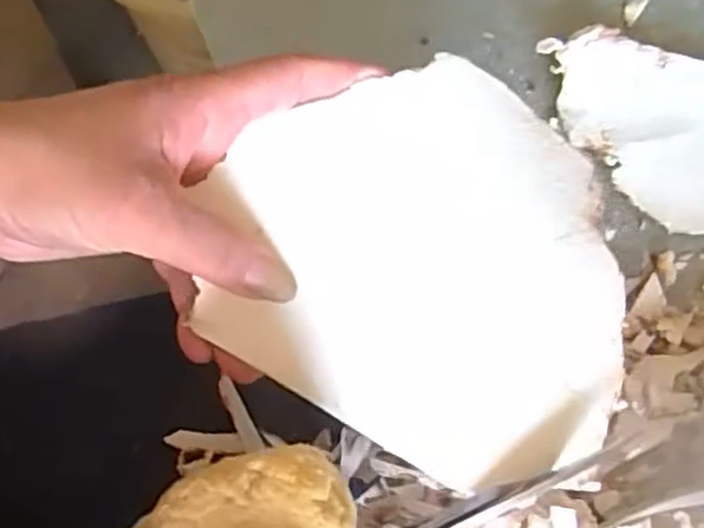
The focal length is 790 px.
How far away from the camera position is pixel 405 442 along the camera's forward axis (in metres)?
0.262

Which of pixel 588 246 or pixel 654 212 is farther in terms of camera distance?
pixel 654 212

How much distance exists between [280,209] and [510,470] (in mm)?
119

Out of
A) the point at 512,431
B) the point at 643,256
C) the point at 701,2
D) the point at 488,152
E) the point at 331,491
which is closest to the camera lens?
the point at 331,491

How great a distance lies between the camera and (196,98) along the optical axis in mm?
258

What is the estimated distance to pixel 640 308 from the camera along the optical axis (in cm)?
35.5

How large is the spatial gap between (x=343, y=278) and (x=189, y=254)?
0.059 m

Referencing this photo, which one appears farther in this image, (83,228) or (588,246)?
(588,246)

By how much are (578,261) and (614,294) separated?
0.056ft

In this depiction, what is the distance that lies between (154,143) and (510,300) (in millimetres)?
132

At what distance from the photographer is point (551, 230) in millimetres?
288

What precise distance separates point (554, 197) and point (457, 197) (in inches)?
1.38

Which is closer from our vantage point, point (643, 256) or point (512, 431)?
point (512, 431)

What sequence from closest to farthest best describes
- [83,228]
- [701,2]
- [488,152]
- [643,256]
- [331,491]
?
[331,491], [83,228], [488,152], [643,256], [701,2]

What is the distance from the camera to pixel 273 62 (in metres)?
0.276

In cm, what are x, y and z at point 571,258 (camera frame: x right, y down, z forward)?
(7.8, -0.2, 28.5)

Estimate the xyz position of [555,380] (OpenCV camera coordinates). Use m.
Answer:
(0.069, 0.040, 0.269)

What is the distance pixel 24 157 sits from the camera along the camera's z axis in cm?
23.4

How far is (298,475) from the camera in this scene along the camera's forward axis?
207 mm

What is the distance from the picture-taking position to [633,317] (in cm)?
35.2

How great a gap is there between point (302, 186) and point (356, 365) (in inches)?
2.64

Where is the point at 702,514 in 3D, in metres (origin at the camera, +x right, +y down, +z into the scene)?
(0.138, 0.099, 0.312)

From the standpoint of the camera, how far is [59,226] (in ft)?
0.784
